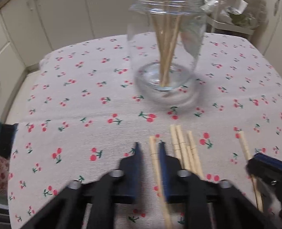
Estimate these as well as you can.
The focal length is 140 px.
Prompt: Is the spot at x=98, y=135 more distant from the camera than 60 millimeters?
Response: yes

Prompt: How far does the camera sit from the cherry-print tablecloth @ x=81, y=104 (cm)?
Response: about 16.3 centimeters

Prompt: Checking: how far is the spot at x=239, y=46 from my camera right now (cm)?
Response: about 23.2 centimeters

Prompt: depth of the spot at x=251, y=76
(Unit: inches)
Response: about 7.1 inches

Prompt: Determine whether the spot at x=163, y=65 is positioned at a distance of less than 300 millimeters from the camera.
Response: yes

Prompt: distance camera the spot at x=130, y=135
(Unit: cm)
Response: about 13.9 centimeters

